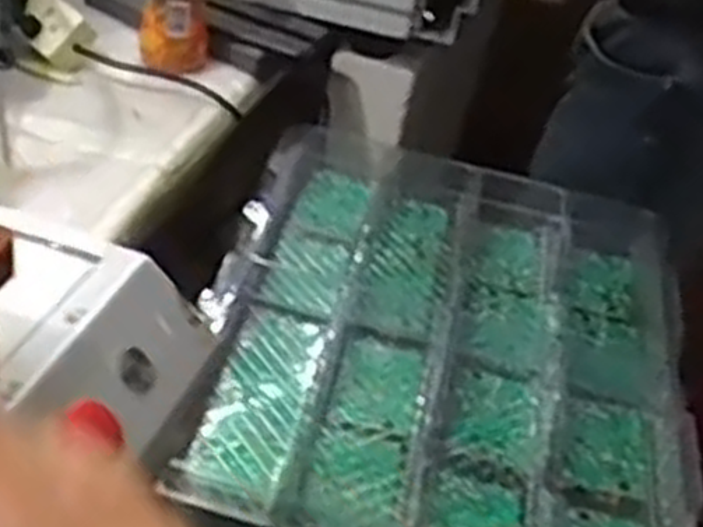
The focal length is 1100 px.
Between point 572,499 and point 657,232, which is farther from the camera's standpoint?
point 657,232

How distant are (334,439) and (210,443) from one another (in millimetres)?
90

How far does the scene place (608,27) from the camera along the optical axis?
1.047m

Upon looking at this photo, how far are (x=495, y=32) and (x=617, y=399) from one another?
845 millimetres

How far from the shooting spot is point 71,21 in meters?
0.978

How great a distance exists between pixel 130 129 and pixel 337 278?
21.9 cm

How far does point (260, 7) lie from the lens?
1.073 m

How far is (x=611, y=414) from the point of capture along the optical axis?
84.4 cm

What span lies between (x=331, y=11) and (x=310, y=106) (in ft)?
0.335

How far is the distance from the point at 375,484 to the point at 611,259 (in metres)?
0.371

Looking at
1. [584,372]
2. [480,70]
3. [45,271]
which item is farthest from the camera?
[480,70]

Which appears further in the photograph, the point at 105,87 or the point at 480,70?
the point at 480,70

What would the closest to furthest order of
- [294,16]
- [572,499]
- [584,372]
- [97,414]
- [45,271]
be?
[97,414] → [45,271] → [572,499] → [584,372] → [294,16]

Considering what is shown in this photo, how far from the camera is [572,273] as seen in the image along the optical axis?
0.979 metres

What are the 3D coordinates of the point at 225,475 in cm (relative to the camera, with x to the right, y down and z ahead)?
(-8.4, 14.0, 71.5)

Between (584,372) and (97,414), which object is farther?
(584,372)

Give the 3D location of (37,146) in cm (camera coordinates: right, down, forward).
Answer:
(-26.2, -9.8, 88.8)

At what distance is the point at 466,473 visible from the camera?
76.8 centimetres

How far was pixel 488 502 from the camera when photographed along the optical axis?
2.462 feet

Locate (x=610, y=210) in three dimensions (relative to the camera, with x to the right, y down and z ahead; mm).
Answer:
(225, -46, 1004)

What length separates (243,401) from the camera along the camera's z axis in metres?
0.770

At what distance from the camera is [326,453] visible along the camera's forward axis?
0.754 m

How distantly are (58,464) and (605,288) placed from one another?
2.188ft
